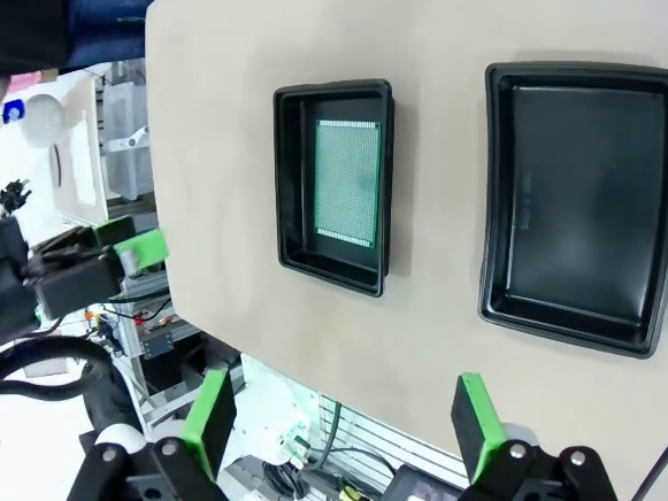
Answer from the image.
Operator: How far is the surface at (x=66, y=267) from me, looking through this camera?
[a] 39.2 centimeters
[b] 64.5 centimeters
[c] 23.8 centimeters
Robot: c
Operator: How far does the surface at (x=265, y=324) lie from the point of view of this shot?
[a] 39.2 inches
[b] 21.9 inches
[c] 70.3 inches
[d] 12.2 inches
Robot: b
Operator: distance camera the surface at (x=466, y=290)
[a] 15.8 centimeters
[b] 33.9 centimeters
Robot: b
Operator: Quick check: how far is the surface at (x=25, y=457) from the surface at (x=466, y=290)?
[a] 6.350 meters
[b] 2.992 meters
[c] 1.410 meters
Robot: b
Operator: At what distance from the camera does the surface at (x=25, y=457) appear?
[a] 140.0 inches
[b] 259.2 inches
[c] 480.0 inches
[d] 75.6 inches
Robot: d
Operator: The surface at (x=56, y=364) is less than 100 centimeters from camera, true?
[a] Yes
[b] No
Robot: b
